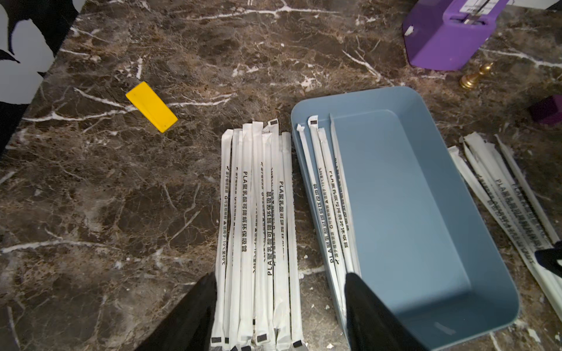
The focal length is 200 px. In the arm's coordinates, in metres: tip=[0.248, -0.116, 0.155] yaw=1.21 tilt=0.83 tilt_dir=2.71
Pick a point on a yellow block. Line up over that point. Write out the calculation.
Yellow block: pixel (143, 96)
Spot straight below the gripper: (266, 263)
Error right in the image ≈ -0.165 m
Error up in the image ≈ 0.187 m
Image right, in the arm's axes = (cos(yaw), sin(yaw)) = (cos(1.21), sin(1.21)) = (0.353, 0.936)
Image up, in the arm's axes = (-sin(yaw), cos(yaw)) = (-0.936, 0.353)
Move = error right · image right + error up · image up = -0.165 · (0.353, 0.936) + 0.187 · (-0.936, 0.353) = (-0.233, -0.088) m
Target = tip + move = (0.248, -0.116) + (-0.233, -0.088) = (0.015, -0.204) m
Length of the move = √((-0.233)² + (-0.088)²) = 0.249 m
Lined up already (within 0.02 m)? 0.249 ≥ 0.02, so no
